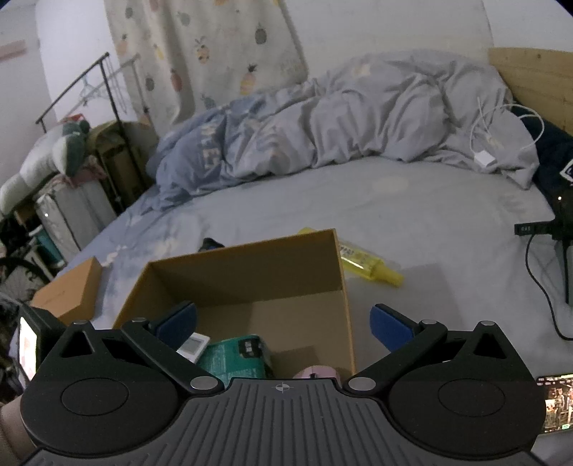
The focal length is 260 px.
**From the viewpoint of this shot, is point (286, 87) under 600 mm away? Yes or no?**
No

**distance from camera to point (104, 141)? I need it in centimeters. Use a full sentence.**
In camera coordinates, point (104, 141) has a depth of 128.6 cm.

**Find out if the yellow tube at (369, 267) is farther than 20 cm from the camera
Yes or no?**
Yes

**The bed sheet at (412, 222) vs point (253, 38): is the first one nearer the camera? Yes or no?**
Yes

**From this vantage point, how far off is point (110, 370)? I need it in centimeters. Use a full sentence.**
Along the camera's viewing axis, point (110, 370) is 5.4 cm out.

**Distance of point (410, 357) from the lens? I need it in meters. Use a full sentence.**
The distance from the camera to point (410, 357) is 0.067 m.

